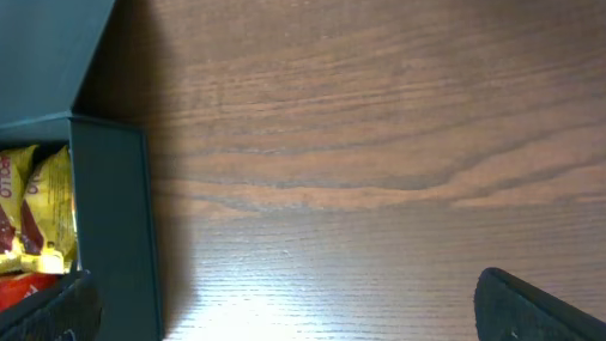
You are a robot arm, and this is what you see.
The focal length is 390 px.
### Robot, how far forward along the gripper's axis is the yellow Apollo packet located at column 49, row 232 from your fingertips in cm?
18.3 centimeters.

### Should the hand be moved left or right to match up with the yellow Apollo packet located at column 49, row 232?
Left.

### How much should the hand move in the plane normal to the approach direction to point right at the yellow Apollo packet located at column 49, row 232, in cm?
18.7 centimeters left, 11.2 centimeters down.

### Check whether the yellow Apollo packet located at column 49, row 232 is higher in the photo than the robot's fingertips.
Yes.

